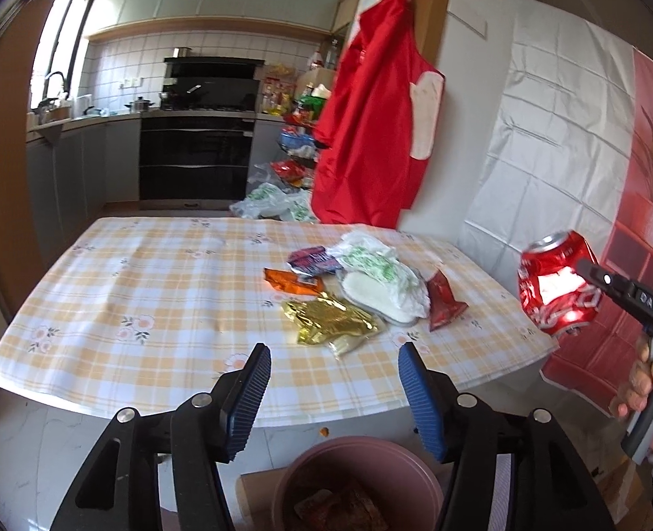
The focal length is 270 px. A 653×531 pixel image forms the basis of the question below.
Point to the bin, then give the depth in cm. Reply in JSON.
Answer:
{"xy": [357, 493], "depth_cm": 41.5}

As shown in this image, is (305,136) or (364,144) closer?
(364,144)

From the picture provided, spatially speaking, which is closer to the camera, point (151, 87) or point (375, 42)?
point (375, 42)

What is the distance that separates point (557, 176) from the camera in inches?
26.16

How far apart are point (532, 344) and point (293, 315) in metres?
0.547

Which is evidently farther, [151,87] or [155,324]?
[151,87]

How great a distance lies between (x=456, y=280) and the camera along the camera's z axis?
2.247 feet

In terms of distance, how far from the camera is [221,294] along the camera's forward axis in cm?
44.8

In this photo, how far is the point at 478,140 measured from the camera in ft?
2.631

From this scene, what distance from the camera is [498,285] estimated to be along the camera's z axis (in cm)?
72.1

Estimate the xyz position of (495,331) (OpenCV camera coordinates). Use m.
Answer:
(0.375, 0.142, 0.511)

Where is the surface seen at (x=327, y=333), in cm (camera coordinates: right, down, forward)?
(0.1, 9.8, 38.8)

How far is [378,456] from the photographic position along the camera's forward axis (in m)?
0.372

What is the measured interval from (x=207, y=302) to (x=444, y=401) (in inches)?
16.62

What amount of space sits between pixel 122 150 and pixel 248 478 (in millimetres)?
2175

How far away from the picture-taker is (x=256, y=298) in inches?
18.26

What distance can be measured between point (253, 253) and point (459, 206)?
0.766 m

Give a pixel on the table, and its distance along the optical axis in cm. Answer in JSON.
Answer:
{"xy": [112, 301], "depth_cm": 35.8}

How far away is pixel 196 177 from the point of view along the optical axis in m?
1.860
